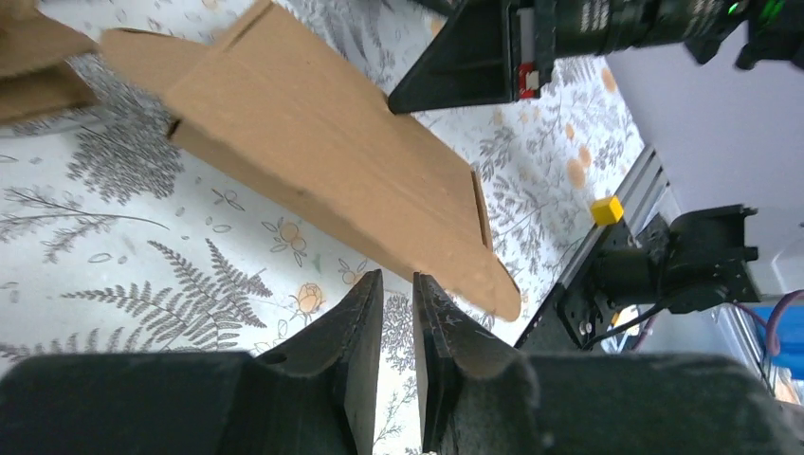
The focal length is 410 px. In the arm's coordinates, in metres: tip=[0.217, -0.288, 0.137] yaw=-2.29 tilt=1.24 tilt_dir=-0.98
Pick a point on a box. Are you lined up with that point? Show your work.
Box: pixel (288, 122)
Going straight down, the gripper lands at: (275, 309)
Gap right in the image ≈ -0.032 m, after correcting for the viewing angle (in raw pixels, the point is right of the landing spot)
Gap up in the image ≈ 0.074 m
Image right, in the arm's axes = (cos(yaw), sin(yaw)) = (cos(-2.29), sin(-2.29)) = (-0.659, -0.752)
Image up, in the arm's axes = (-sin(yaw), cos(yaw)) = (0.752, -0.659)
Move = gap right · image right + gap up · image up = -0.032 · (-0.659, -0.752) + 0.074 · (0.752, -0.659) = (0.077, -0.025) m
Target = tip + move = (0.217, -0.288) + (0.077, -0.025) = (0.294, -0.313) m
Length of the move = √(0.077² + (-0.025)²) = 0.081 m
Lined up (within 0.02 m)? 0.081 ≥ 0.02, so no
